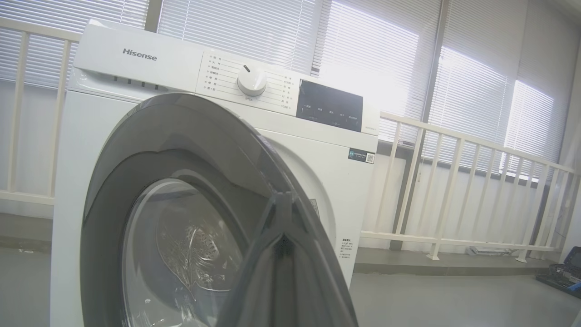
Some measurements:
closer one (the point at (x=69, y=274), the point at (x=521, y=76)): the point at (x=69, y=274)
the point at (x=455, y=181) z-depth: 1.41 m
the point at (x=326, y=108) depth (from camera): 0.45 m
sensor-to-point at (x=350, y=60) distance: 1.35 m
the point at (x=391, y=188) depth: 1.44 m
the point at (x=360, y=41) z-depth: 1.35 m
